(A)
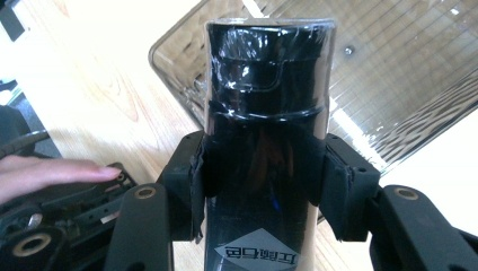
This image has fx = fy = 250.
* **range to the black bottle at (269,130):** 3 inches.
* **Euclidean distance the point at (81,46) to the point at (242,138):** 11 inches.
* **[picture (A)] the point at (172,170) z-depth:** 3 inches.
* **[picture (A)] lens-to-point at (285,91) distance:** 3 inches.
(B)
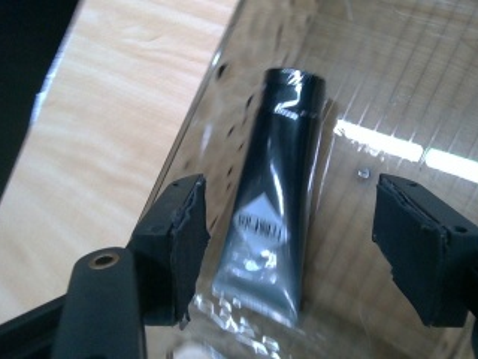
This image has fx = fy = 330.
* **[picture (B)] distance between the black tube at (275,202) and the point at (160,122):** 5 inches.
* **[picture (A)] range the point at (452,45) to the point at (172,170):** 10 inches.
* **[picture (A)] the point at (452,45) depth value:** 8 inches.
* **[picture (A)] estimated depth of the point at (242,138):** 3 inches.
